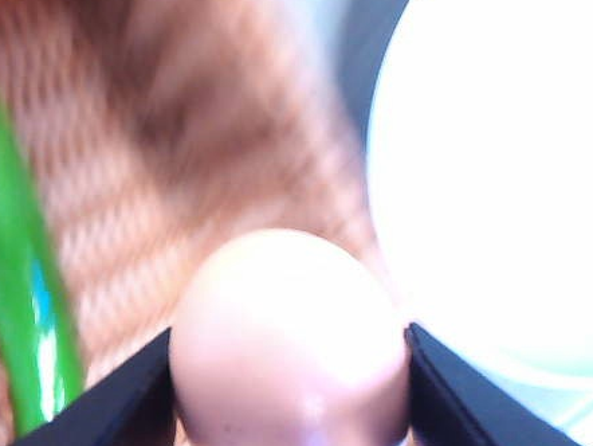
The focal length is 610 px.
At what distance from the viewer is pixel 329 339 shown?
0.315ft

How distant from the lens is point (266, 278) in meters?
0.099

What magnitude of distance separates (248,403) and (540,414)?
0.236 m

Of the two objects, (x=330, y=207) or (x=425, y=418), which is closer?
(x=425, y=418)

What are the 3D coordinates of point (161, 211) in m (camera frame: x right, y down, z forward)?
(-0.050, -0.004, 0.226)

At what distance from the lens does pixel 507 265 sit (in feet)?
0.874

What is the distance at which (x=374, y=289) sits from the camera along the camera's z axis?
0.358 ft

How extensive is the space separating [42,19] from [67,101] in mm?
29

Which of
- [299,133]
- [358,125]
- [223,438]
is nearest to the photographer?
[223,438]

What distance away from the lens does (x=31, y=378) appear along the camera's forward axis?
0.190m

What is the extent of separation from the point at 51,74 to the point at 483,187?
177 mm

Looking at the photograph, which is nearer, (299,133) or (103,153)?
(299,133)

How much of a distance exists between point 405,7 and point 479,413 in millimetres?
204

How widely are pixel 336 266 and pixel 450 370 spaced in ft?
0.086

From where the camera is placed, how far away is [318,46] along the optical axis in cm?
24.7

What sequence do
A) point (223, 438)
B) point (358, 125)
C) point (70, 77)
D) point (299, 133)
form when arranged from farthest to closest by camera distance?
point (358, 125) → point (70, 77) → point (299, 133) → point (223, 438)

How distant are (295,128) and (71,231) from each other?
91 millimetres

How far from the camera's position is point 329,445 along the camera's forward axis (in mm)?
93

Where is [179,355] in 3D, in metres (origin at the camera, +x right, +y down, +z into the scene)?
(-0.019, 0.022, 0.103)

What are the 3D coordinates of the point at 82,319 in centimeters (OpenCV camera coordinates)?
(-7.6, 3.4, 21.9)

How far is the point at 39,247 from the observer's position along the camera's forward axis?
7.50 inches

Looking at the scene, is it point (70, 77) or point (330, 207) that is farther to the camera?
point (70, 77)

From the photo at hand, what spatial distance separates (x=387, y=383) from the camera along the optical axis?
10.1 centimetres
